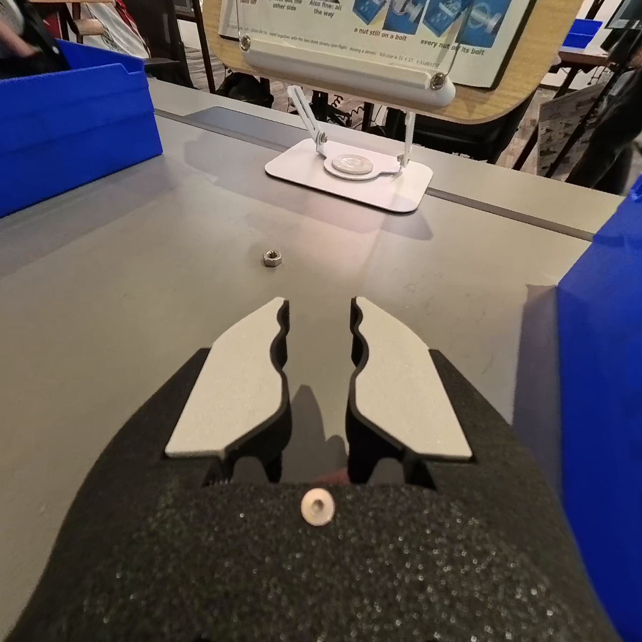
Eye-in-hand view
Input: The point at (x=571, y=413) is how far from the camera, in cm?
Output: 17.8 cm
Input: The point at (x=204, y=540) is how far from the camera, in cm?
Output: 4.5 cm
Input: The point at (x=365, y=301) is how far from the camera, in cm?
Output: 12.2 cm
